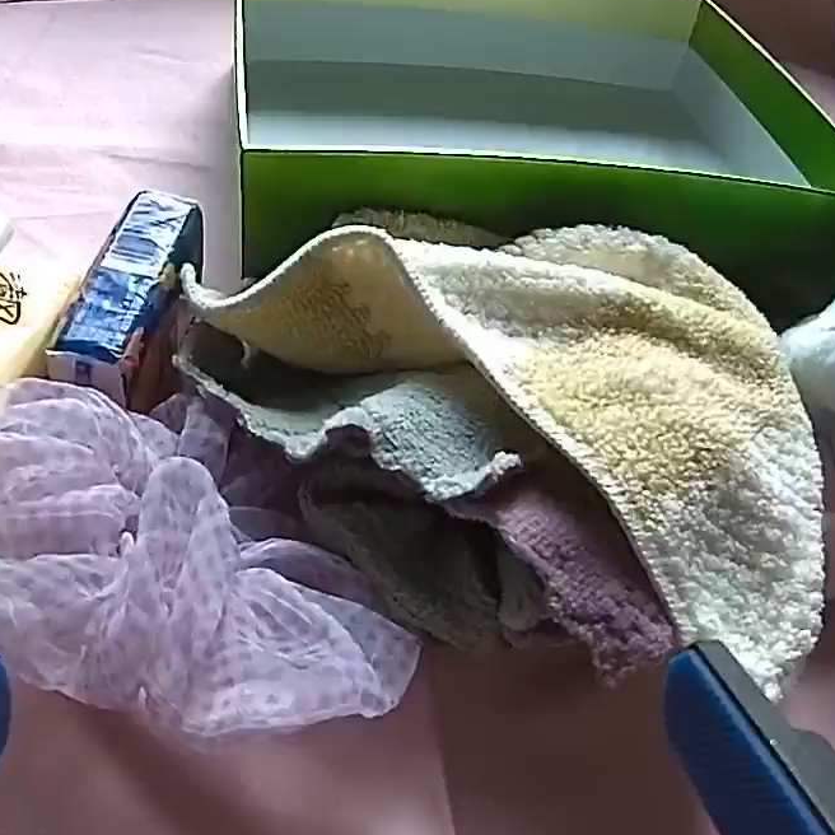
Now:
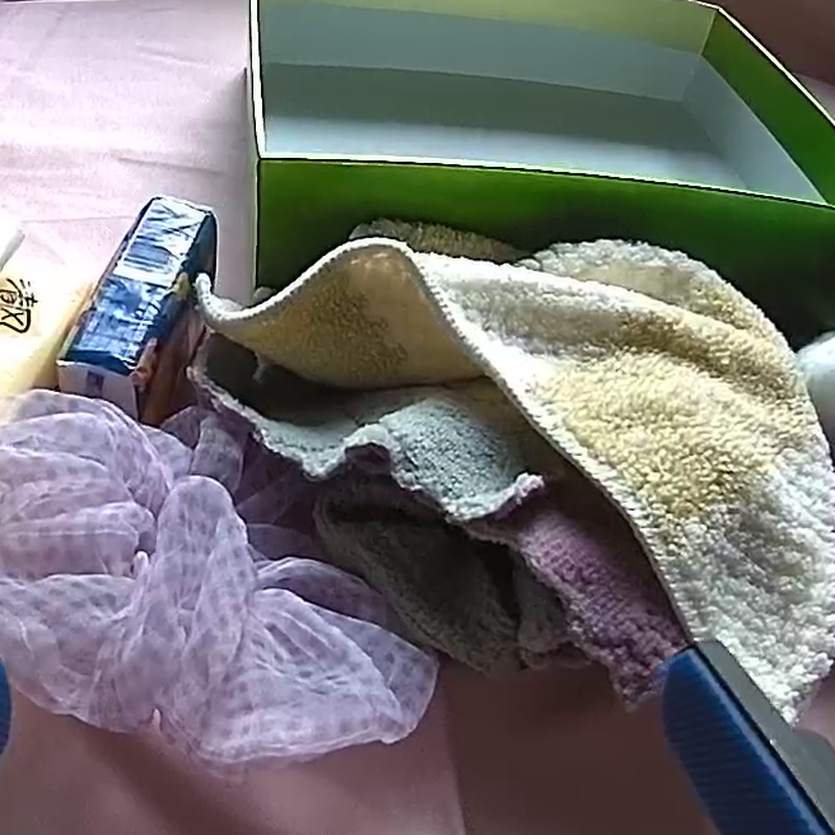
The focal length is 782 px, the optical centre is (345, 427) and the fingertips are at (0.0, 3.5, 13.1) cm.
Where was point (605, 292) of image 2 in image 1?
[583, 275]
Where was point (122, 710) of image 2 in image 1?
[108, 686]
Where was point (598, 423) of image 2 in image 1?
[575, 402]
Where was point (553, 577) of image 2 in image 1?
[531, 554]
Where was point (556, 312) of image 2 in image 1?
[535, 295]
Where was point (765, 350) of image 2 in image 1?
[746, 331]
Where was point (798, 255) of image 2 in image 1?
[782, 238]
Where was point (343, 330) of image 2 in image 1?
[325, 316]
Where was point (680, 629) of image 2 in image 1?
[659, 604]
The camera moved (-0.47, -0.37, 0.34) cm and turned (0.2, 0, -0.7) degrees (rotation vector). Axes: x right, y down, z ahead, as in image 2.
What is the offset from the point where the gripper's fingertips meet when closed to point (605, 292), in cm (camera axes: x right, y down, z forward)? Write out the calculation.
Same point in image 1: (583, 275)
Lens distortion: too large to triangulate
Depth: about 20.1 cm
Right of the camera: about 7.0 cm
Down from the camera: about -3.6 cm
From the fingertips = (right, down, depth) - fingertips = (7.0, -3.6, 20.1) - (0.0, 3.5, 13.1) = (7.0, -7.1, 7.0) cm
If I closed now, would that point be between the fingertips? no
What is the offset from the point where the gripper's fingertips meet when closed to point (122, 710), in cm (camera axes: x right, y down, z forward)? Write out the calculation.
Same point in image 1: (108, 686)
Lens distortion: too large to triangulate
Depth: about 14.1 cm
Right of the camera: about -4.3 cm
Down from the camera: about 5.5 cm
From the fingertips = (right, down, depth) - fingertips = (-4.3, 5.5, 14.1) - (0.0, 3.5, 13.1) = (-4.3, 2.0, 1.0) cm
If I closed now, would that point be between the fingertips? no
